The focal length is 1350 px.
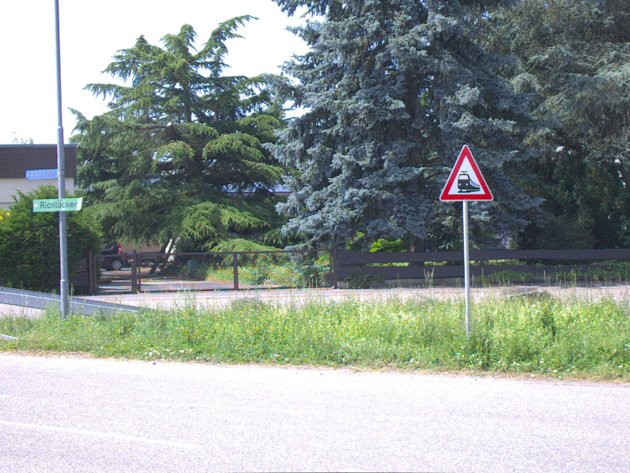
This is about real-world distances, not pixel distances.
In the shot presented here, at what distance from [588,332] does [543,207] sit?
65.2 ft

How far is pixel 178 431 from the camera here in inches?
445

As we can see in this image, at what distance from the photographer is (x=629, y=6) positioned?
42051 mm

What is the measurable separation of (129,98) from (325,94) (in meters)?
24.8

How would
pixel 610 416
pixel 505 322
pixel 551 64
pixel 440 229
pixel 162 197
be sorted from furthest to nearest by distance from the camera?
pixel 162 197 > pixel 551 64 > pixel 440 229 > pixel 505 322 > pixel 610 416

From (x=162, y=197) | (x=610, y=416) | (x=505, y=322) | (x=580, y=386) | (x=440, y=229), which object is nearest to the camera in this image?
(x=610, y=416)

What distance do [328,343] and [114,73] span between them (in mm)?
44479

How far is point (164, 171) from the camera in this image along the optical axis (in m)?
58.2

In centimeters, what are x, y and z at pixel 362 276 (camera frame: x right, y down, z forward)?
(126, 103, 3552)

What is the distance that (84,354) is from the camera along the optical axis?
19313 mm

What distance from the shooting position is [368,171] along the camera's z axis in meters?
36.0

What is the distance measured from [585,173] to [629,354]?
1021 inches

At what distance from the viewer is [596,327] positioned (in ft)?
59.5

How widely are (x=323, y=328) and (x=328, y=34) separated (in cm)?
2165

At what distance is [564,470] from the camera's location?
913cm

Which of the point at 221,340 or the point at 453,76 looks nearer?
the point at 221,340

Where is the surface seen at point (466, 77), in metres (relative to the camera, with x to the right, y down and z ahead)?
(3.99, -4.16, 35.51)

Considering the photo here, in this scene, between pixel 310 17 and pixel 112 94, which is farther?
pixel 112 94

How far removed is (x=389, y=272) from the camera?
35.6 m

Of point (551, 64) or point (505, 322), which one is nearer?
point (505, 322)

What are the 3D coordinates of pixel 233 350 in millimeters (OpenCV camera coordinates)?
(-1118, 1545, 18519)

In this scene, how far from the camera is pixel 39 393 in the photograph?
48.2 ft

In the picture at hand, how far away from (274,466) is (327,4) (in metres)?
28.9
